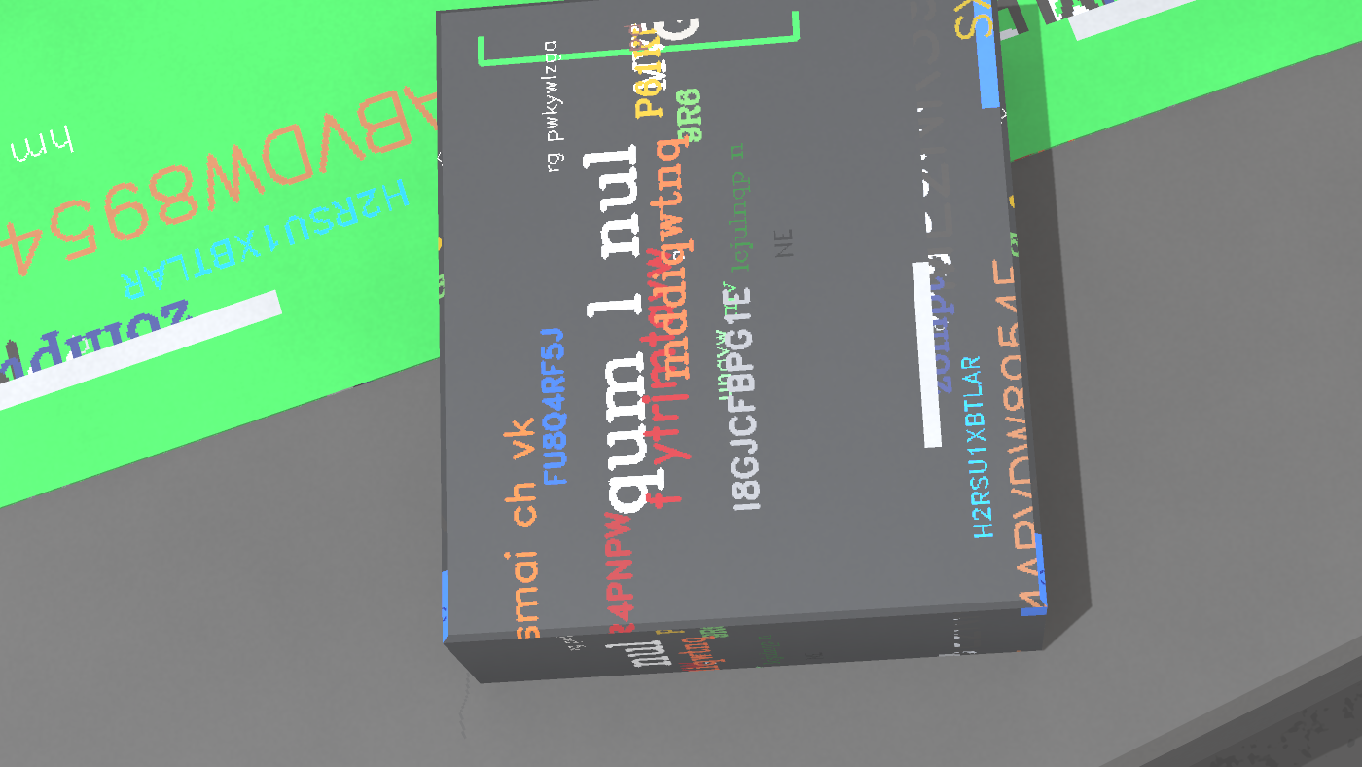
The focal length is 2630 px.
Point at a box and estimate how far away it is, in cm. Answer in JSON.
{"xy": [730, 338], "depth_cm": 32.0}
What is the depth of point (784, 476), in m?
0.314
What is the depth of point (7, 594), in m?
0.348
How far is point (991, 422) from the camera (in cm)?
31.3
